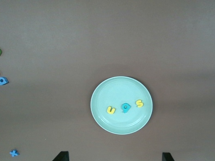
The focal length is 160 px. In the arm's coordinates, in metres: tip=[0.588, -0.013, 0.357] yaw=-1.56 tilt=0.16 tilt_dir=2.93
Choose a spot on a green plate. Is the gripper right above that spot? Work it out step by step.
Green plate: pixel (118, 122)
Going straight down, the gripper lands at: (127, 86)
Error right in the picture: about -0.029 m
Error up in the picture: about -0.128 m
Picture right, in the arm's axes = (cos(yaw), sin(yaw)) = (cos(-1.56), sin(-1.56)) = (0.011, -1.000)
Picture up, in the arm's axes = (-sin(yaw), cos(yaw)) = (1.000, 0.011)
Move = error right * picture right + error up * picture up = -0.029 * (0.011, -1.000) + (-0.128) * (1.000, 0.011) = (-0.128, 0.028) m
New position = tip + move = (0.588, -0.013) + (-0.128, 0.028) = (0.460, 0.015) m
Distance to move = sqrt((-0.128)^2 + 0.028^2) = 0.131 m
Lined up (within 0.02 m)? 0.131 >= 0.02, so no
